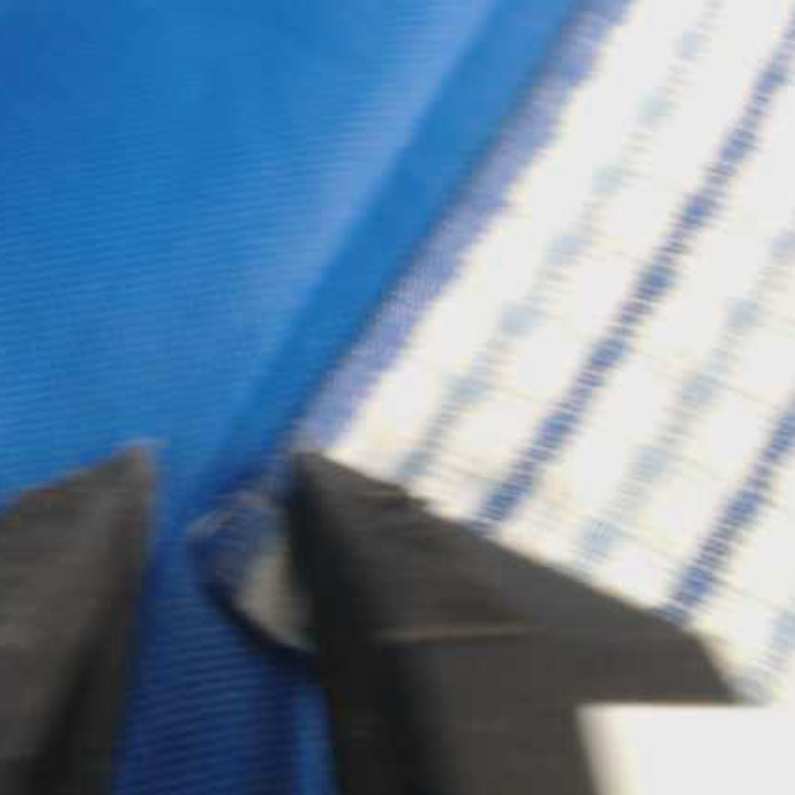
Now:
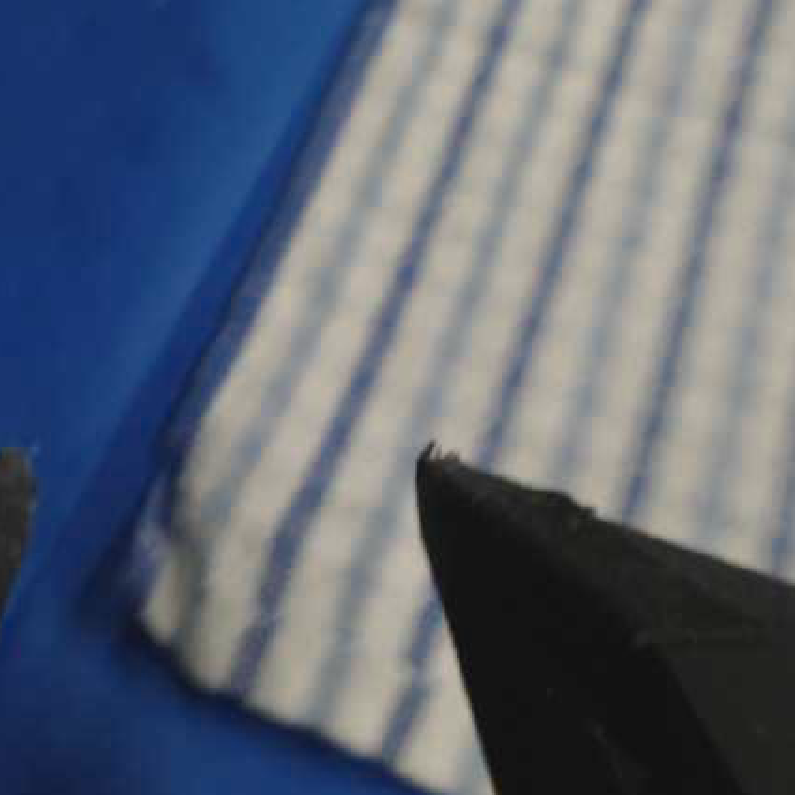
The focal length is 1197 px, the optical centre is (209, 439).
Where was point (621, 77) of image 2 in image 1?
out of view
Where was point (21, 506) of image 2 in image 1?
on the gripper
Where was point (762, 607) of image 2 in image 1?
on the gripper
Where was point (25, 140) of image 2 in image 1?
out of view
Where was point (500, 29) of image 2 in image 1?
out of view
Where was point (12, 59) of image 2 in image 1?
out of view
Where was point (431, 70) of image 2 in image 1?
out of view
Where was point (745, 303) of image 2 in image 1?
out of view
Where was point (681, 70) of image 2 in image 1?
out of view
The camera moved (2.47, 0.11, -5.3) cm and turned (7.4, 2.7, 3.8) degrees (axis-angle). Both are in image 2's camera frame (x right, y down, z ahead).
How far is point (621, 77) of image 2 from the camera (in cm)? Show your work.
In image 1: out of view, so can't triangulate
Depth by eye: about 26.2 cm
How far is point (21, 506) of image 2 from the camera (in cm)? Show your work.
In image 1: it moves with the camera, so can't triangulate
Depth by eye: about 16.3 cm
